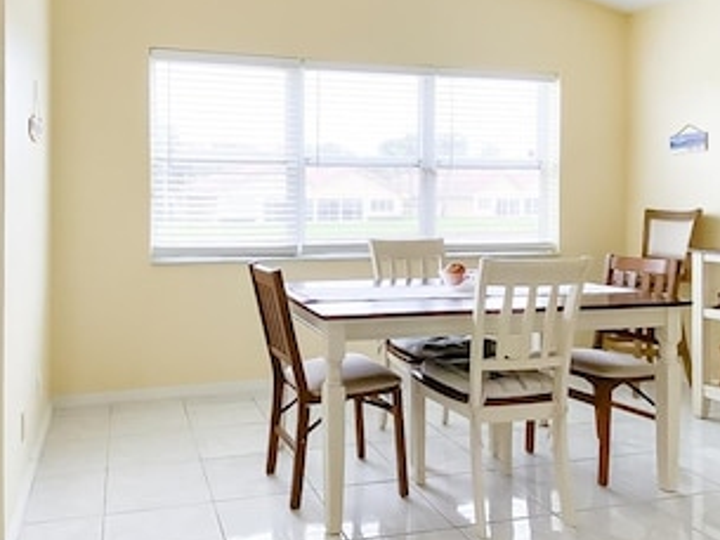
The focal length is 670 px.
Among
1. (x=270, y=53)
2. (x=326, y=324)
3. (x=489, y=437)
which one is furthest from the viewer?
(x=270, y=53)

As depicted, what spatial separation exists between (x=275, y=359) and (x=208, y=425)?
3.15ft

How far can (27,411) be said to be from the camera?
9.21 feet

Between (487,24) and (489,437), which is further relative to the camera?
(487,24)

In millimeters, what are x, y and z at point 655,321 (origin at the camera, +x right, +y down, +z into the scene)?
(1210, 205, 2829)

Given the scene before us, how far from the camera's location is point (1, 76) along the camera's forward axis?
6.60ft

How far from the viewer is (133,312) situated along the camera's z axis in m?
3.86

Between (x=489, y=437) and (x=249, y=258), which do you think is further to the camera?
(x=249, y=258)

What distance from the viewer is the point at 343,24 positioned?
4.11 m

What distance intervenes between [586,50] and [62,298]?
12.7ft

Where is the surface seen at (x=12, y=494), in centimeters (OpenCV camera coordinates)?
(-124, 79, 238)

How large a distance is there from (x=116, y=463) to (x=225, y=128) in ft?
6.57

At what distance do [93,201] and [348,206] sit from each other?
156cm

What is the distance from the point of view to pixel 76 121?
11.9 feet

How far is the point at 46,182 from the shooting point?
3398 millimetres

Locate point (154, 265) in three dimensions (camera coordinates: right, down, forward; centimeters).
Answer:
(-122, -4, 387)

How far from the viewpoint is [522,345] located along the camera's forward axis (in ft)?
8.27

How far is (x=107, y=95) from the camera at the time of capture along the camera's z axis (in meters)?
3.67

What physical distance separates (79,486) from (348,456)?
3.89 ft

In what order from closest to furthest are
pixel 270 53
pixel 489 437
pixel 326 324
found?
pixel 326 324, pixel 489 437, pixel 270 53

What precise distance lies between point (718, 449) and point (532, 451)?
2.97 feet

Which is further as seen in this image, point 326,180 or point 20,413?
point 326,180

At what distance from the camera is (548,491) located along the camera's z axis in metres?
2.84
